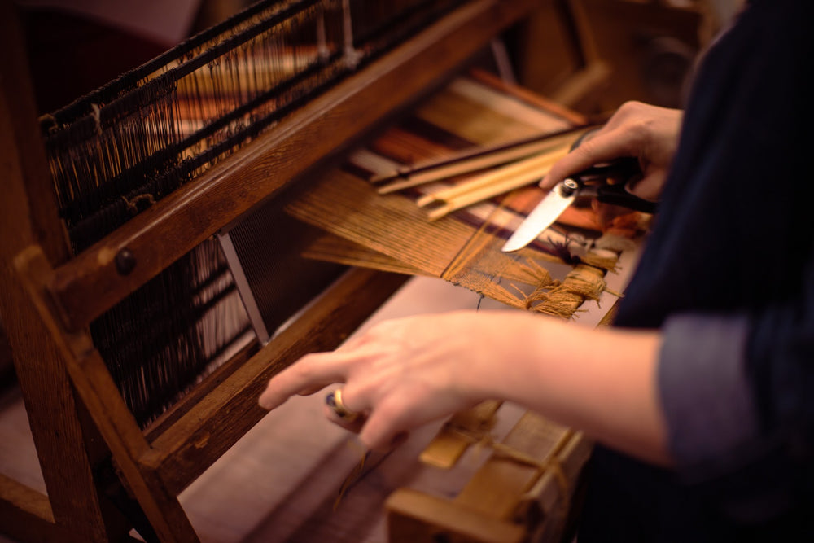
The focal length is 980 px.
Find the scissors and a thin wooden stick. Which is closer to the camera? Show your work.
Scissors: pixel (584, 185), depth ≈ 77.9 cm
Thin wooden stick: pixel (478, 159), depth ≈ 93.2 cm
Compare the depths: 77.9 < 93.2
Closer to the camera: scissors
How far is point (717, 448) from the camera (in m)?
0.51
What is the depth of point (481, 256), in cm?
79.9
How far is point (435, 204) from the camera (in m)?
0.87
